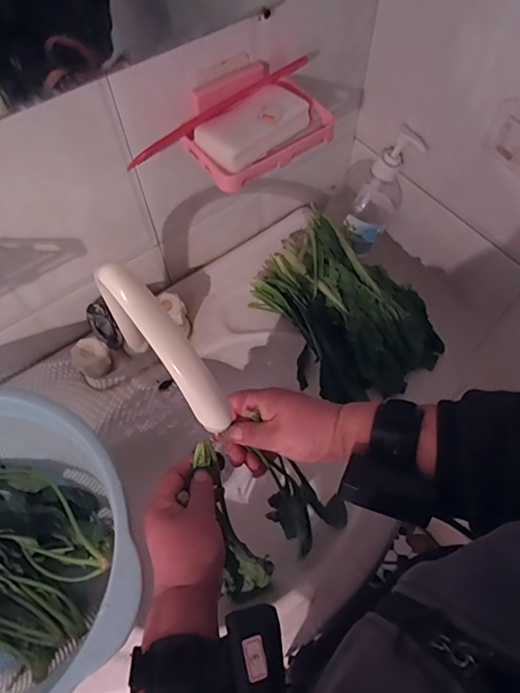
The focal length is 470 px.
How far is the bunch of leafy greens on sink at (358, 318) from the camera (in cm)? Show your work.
Edges: (282, 244), (433, 368)
Physical span ≈ 24.1 cm
Span in pixels = sqrt((433 - 282)^2 + (368 - 244)^2) = 195 px
Depth = focal length * physical span / span in pixels = 470 * 24.1 / 195 = 58.1 cm
